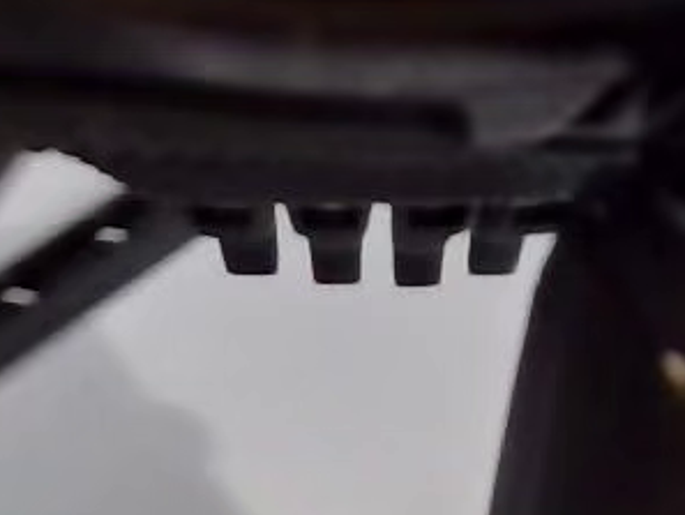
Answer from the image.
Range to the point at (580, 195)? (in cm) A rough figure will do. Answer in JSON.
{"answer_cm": 6}
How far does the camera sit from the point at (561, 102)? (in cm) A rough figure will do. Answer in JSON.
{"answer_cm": 5}
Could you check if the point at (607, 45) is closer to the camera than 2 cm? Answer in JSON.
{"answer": false}
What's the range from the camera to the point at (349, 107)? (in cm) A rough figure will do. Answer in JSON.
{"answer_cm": 5}
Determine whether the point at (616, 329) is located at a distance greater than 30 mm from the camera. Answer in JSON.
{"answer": true}
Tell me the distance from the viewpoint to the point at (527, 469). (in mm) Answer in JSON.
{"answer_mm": 59}
